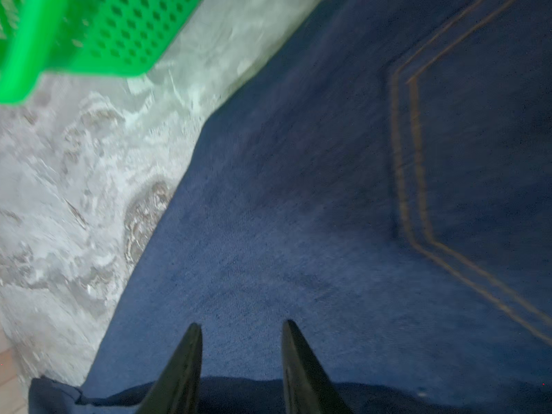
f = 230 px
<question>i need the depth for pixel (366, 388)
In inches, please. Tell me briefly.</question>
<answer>Roughly 5.6 in.</answer>
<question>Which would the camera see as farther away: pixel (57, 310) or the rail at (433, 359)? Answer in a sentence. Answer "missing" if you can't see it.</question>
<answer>missing</answer>
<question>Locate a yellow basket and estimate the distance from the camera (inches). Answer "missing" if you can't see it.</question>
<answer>missing</answer>
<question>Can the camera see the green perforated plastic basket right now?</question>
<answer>Yes.</answer>
